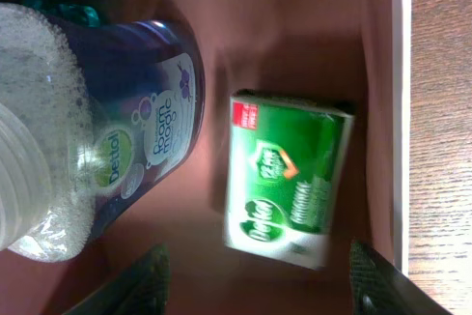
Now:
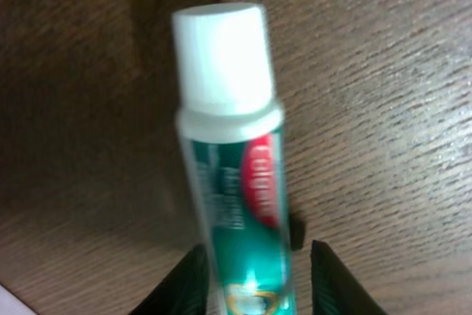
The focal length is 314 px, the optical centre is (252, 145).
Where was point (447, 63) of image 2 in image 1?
out of view
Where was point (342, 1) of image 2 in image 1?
out of view
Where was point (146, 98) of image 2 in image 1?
out of view
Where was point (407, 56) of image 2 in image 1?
out of view
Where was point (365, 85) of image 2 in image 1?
out of view
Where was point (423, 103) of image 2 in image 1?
out of view
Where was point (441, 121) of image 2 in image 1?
out of view
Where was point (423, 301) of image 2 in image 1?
out of view
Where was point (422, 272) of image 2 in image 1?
out of view
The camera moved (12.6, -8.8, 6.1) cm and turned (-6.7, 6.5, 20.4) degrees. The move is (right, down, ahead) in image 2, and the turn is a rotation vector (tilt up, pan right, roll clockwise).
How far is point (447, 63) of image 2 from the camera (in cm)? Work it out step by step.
In image 1: out of view, so can't triangulate
Depth by eye ≈ 7.6 cm
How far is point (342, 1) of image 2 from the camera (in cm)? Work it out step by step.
In image 1: out of view, so can't triangulate
Depth by eye ≈ 6.9 cm
